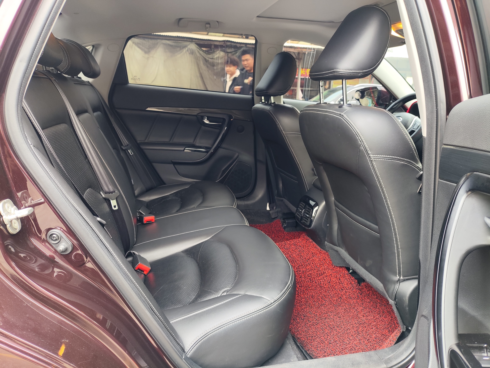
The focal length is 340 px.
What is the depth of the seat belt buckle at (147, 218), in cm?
149.0
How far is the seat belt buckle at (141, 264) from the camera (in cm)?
114.0
